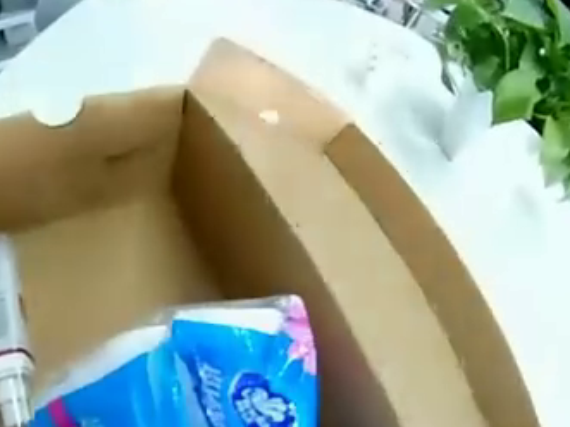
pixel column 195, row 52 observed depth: 47.5 cm.
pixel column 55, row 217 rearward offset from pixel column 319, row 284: 7.1 cm.
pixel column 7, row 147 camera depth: 15.6 cm.
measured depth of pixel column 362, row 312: 14.1 cm.
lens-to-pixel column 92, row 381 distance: 7.2 cm.
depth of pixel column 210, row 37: 54.0 cm.
